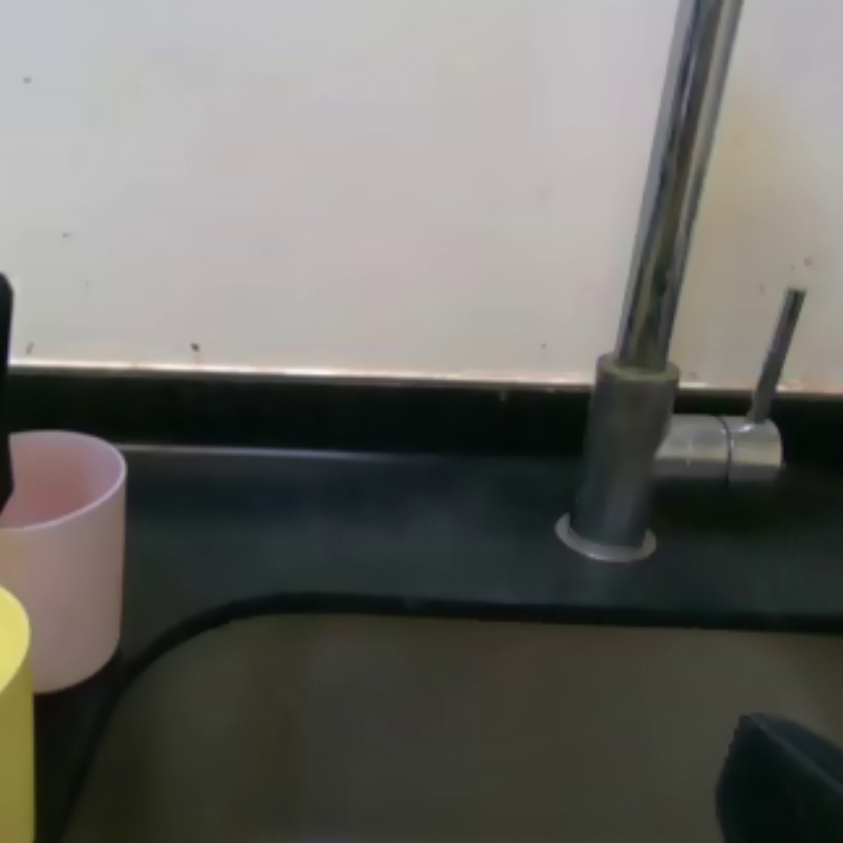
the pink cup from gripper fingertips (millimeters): 217
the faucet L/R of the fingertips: right
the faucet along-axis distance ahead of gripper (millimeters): 276
